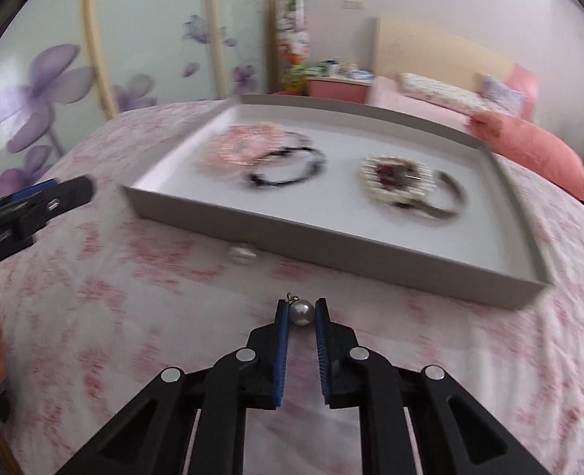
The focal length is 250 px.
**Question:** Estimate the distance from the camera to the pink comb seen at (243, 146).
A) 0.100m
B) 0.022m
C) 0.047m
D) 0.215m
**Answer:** D) 0.215m

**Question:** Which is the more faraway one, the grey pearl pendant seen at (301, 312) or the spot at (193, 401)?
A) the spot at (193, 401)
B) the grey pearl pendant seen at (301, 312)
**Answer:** B) the grey pearl pendant seen at (301, 312)

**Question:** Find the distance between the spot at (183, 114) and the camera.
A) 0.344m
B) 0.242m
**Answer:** A) 0.344m

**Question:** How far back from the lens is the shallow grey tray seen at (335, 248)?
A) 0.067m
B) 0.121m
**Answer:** B) 0.121m

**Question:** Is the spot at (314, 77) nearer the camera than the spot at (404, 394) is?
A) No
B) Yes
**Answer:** A) No

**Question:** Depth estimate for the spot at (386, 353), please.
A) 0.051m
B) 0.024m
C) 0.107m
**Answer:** C) 0.107m

